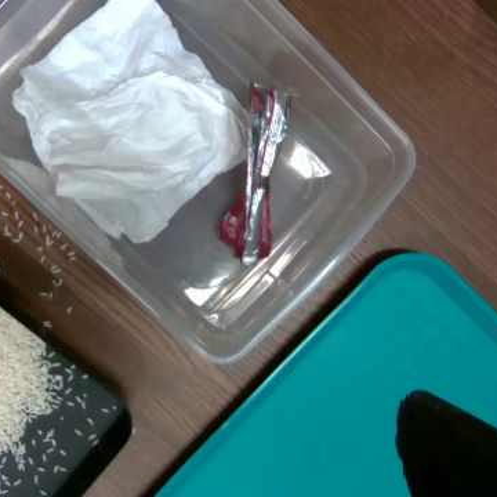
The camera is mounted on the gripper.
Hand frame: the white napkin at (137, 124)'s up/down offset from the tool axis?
Up 0.4 inches.
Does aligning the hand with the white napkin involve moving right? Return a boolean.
False
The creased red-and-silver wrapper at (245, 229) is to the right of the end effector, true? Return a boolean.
True
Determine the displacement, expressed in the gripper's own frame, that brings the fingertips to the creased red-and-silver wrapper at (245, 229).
Right 1.7 inches, down 2.4 inches, forward 9.3 inches.
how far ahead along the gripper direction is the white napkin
10.4 inches.
